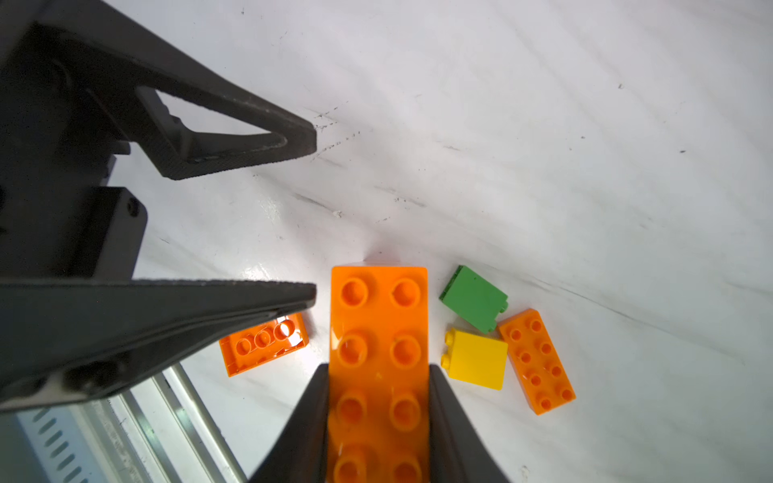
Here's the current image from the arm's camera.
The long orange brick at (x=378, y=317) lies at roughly 0.08 m from the camera.
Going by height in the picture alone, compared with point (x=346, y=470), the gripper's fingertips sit higher.
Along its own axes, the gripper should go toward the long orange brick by 0.00 m left and 0.03 m up.
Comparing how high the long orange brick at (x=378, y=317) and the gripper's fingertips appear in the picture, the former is higher.
